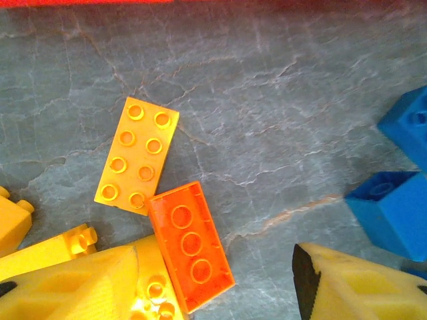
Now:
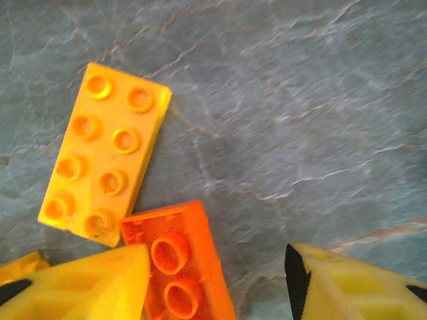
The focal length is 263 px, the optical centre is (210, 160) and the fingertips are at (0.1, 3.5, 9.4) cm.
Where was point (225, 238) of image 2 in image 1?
[215, 210]
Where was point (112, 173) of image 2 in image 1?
[146, 166]
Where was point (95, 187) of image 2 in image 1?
[134, 176]
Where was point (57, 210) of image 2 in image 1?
[110, 192]
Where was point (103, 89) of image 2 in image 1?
[139, 114]
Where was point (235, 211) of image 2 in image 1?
[221, 192]
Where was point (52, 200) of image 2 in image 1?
[106, 185]
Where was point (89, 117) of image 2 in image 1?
[130, 131]
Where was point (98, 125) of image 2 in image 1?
[135, 137]
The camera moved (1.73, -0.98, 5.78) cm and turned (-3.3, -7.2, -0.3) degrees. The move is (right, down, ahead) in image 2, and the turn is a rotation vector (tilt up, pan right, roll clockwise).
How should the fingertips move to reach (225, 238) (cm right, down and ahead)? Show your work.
Same point in image 1: (215, 210)
Lens distortion: small
With the camera's turn undone = (215, 210) rotated by (3.3, 7.2, 0.3) degrees = (248, 195)
Shift in y = 195 - 238 = -43 px
Pixels from centre = 195 - 160 = 35 px
Depth = (focal length × move down - pixels from centre × move ahead) / shift = (263 × (-0.98) - 35 × 5.78) / (-43) = (-257.74 - 202.3) / (-43) = -460.04 / (-43) = 10.7 cm
Right of the camera = (x - centre x) × depth / focal length = (225 - 210) × 10.7 / 263 = 0.6 cm
Down from the camera = (y - centre y) × depth / focal length = (238 - 160) × 10.7 / 263 = 3.2 cm
From the fingertips = (right, down, depth) - fingertips = (0.6, 3.2, 10.7) - (0.1, 3.5, 9.4) = (0.5, -0.3, 1.3) cm
Between the fingers? maybe
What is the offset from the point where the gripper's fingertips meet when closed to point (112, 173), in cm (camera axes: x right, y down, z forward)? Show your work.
Same point in image 1: (146, 166)
Lens distortion: small
With the camera's turn undone = (146, 166) rotated by (3.3, 7.2, 0.3) degrees = (180, 151)
Shift in x = 180 - 112 = 68 px
Pixels from centre = 180 - 210 = -30 px
Depth = (focal length × move right - pixels from centre × move ahead) / shift = (263 × 1.73 - (-30) × 5.78) / 68 = (454.99 - (-173.4)) / 68 = 628.39 / 68 = 9.2 cm
Right of the camera = (x - centre x) × depth / focal length = (112 - 210) × 9.2 / 263 = -3.4 cm
Down from the camera = (y - centre y) × depth / focal length = (173 - 160) × 9.2 / 263 = 0.5 cm
From the fingertips = (right, down, depth) - fingertips = (-3.4, 0.5, 9.2) - (0.1, 3.5, 9.4) = (-3.5, -3.0, -0.2) cm
Between the fingers? no
